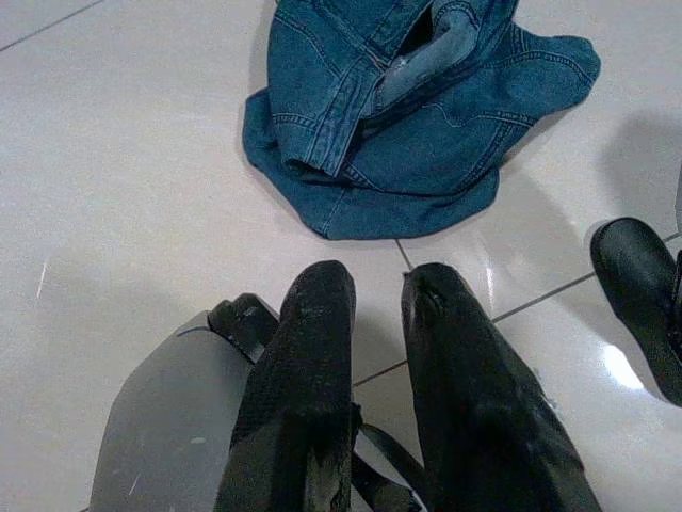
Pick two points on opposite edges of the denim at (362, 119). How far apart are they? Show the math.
True span ≈ 31.3 cm
Edge pixels: (245, 119), (538, 119)
Span in the image = 538 − 245 = 293 px
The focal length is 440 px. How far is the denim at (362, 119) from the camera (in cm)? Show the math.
Depth = focal length × true span ÷ span in the image = 440 × 31.3 ÷ 293 = 47.0 cm
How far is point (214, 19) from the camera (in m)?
0.549
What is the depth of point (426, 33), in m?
0.486
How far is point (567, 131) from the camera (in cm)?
49.3
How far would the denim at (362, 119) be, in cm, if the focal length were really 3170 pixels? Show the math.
Depth = focal length × true span ÷ span in the image = 3170 × 31.3 ÷ 293 = 338.6 cm
